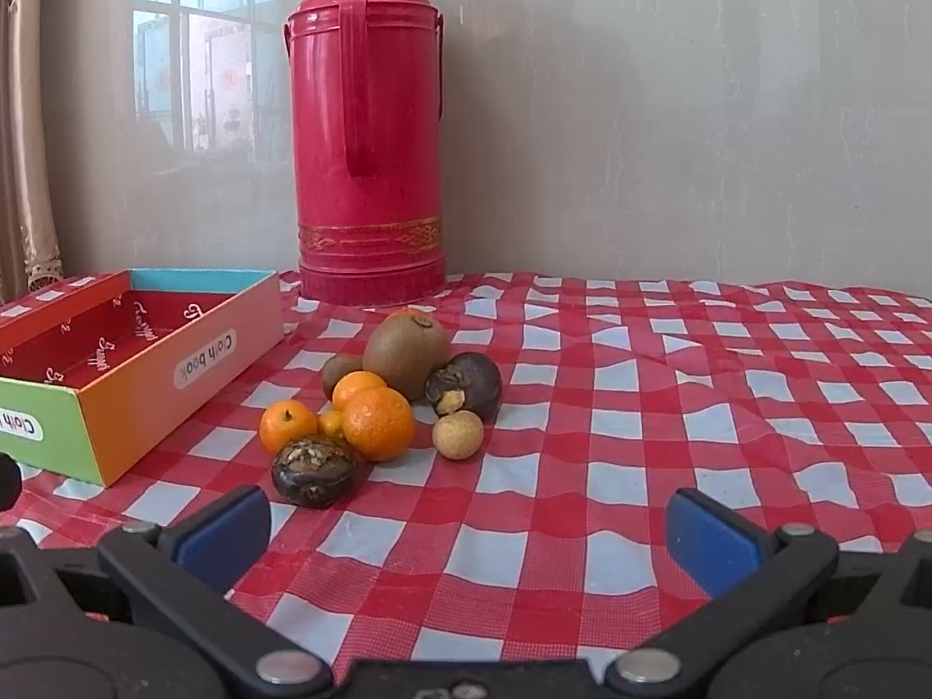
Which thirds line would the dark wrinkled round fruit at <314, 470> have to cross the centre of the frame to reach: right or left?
Right
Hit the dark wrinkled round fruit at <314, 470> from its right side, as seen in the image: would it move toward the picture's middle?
No
